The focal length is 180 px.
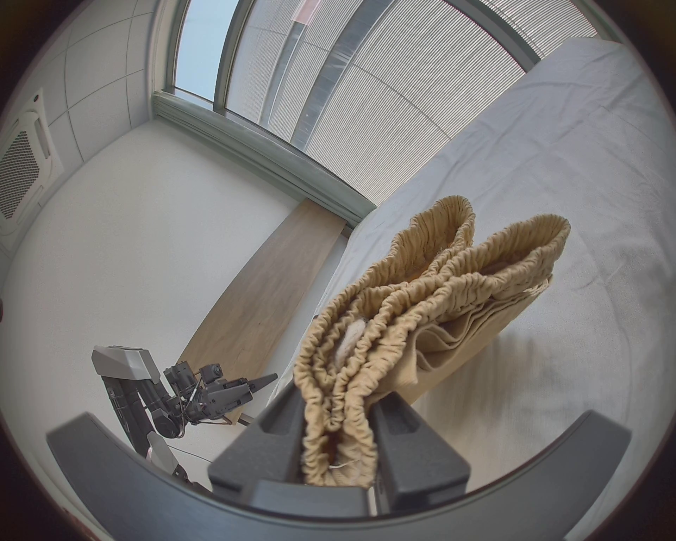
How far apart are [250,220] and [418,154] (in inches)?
48.61

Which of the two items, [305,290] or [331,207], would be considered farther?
[331,207]

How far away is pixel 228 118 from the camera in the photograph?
1.028 meters

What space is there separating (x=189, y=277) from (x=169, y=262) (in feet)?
0.537

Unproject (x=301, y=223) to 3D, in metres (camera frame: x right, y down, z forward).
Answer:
(-0.255, -0.335, 1.283)

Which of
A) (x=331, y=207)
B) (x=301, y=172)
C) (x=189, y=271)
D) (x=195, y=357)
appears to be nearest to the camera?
(x=195, y=357)

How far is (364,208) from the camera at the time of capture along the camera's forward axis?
1.304 m

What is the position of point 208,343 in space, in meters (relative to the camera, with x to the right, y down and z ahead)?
(-0.638, 0.363, 0.755)

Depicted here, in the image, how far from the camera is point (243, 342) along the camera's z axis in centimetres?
82.7

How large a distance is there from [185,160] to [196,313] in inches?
50.40

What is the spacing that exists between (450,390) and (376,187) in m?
1.352

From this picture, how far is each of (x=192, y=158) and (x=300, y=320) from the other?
1.587 metres

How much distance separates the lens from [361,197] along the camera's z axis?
1262 mm

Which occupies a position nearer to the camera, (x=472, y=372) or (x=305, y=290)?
(x=472, y=372)

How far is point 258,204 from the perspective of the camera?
4.133 feet

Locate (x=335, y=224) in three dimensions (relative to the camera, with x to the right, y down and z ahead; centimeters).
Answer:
(-1.4, -35.3, 139.3)

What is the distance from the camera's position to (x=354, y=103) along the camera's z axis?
91.8 cm

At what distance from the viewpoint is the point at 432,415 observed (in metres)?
0.191

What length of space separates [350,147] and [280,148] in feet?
1.634

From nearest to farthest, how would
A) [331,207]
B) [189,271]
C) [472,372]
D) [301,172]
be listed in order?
[472,372] < [189,271] < [301,172] < [331,207]

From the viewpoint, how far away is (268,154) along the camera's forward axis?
1.142m

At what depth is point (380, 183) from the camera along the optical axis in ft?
4.143
